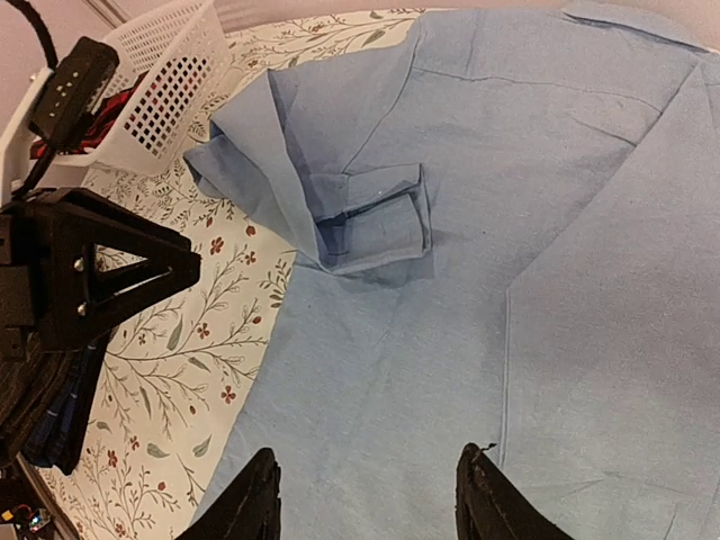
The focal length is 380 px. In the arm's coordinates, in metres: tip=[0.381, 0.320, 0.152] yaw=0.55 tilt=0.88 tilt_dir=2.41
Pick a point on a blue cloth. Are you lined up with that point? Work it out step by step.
Blue cloth: pixel (556, 132)
Where the gripper would land if lowered vertically: (442, 435)
Error right in the picture ~ 0.110 m
Error up in the picture ~ 0.200 m
Picture right, in the arm's axes = (cos(yaw), sin(yaw)) = (cos(0.55), sin(0.55)) = (0.853, 0.523)
Picture up, in the arm's axes = (-sin(yaw), cos(yaw)) = (-0.523, 0.853)
Move = error right * picture right + error up * picture up = 0.110 * (0.853, 0.523) + 0.200 * (-0.523, 0.853) = (-0.011, 0.228) m
Goal = tip + move = (0.381, 0.320) + (-0.011, 0.228) = (0.370, 0.548) m
Distance to move = sqrt((-0.011)**2 + 0.228**2) = 0.228 m
Lined up (within 0.02 m)? 0.228 >= 0.02, so no
